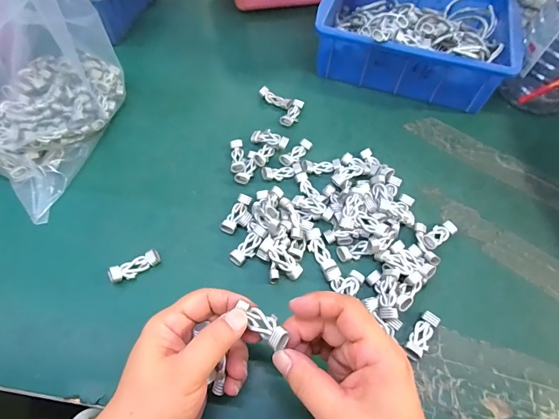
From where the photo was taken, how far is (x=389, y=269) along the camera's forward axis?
1.041 ft

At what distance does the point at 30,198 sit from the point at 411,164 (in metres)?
0.409

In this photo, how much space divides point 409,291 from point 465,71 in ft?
0.896

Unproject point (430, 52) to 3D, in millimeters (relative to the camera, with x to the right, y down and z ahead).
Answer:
(177, -184, 405)

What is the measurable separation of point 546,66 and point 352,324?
430 millimetres

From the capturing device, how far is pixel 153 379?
0.684 ft

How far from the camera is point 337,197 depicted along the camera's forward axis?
1.193 ft

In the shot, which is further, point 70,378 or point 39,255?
point 39,255

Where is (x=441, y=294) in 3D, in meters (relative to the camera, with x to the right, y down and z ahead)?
(0.151, 0.080, 0.322)

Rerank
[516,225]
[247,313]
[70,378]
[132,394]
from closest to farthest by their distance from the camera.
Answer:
[132,394], [247,313], [70,378], [516,225]

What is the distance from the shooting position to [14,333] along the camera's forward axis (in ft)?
0.939

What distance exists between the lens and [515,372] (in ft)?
0.955

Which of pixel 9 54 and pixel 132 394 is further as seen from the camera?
pixel 9 54

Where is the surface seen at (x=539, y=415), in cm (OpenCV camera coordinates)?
(20.5, 16.3, 27.4)

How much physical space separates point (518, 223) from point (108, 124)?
47.4 centimetres

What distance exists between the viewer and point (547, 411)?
0.904 ft

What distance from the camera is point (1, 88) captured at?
389 millimetres

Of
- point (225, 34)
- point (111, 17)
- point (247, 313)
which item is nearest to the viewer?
point (247, 313)

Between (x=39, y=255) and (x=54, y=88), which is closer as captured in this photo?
(x=39, y=255)

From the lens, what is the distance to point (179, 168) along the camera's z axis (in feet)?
1.254

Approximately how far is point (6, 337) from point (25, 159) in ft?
0.594

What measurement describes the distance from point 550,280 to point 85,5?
524mm

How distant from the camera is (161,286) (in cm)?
31.6
